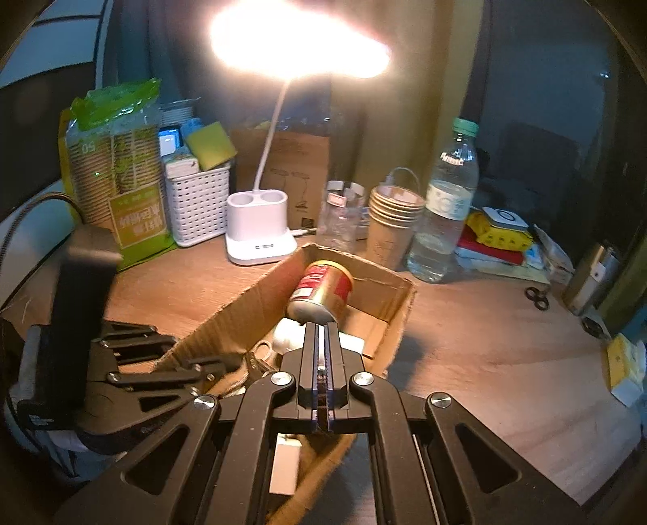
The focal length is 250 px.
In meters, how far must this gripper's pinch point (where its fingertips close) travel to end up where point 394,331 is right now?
0.107

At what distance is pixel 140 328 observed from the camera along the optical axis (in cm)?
16.3

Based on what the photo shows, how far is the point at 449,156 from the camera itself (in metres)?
0.255

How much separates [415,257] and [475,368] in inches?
7.15

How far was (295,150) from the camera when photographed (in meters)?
0.336

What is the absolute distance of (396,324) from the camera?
21.8cm

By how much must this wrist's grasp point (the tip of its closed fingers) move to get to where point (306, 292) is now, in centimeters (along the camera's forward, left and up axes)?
(9.9, 1.4, 1.0)

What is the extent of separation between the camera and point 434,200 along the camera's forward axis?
11.31 inches

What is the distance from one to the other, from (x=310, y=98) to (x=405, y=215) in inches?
10.82

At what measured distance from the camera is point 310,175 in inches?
14.39

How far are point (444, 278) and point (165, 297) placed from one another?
40.4 cm

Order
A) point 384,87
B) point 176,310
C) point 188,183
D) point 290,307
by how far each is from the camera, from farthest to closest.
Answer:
point 384,87, point 188,183, point 176,310, point 290,307

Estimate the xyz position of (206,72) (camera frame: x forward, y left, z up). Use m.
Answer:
(0.364, 0.236, 0.399)

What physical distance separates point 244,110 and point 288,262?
0.356m

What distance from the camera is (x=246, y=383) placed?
199 mm

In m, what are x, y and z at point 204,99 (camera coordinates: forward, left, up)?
(0.403, 0.246, 0.349)

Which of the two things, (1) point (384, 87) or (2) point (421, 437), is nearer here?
(2) point (421, 437)

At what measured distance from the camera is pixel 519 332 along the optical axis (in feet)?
0.874

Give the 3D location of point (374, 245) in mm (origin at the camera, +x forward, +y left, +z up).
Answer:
(341, -76, 26)

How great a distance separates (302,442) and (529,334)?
344 mm

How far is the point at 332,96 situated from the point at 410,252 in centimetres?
30.2

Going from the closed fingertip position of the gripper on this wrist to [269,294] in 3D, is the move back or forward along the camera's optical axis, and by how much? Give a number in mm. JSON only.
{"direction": "forward", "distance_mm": 108}

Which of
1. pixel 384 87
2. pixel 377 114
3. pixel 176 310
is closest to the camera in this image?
pixel 176 310

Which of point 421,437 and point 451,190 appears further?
point 451,190

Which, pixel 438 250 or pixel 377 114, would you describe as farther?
pixel 377 114

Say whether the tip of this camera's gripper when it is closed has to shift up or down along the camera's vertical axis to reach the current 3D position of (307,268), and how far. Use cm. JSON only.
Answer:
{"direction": "up", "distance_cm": 3.2}

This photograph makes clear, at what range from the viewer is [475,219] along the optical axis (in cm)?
41.4
